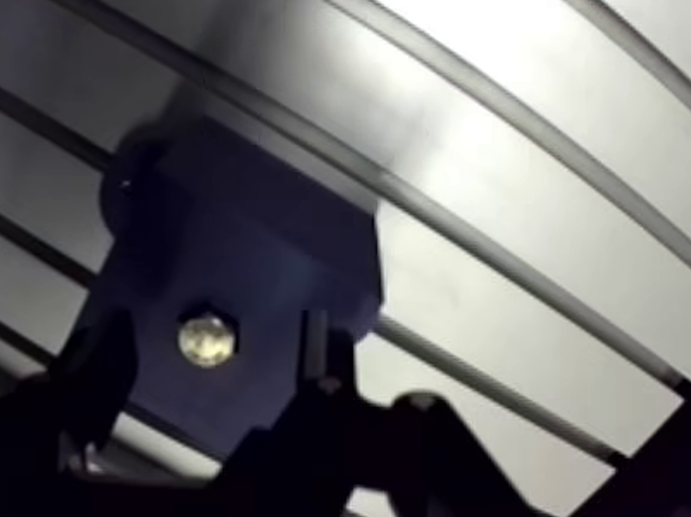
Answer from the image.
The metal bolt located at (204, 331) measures 15 mm across.
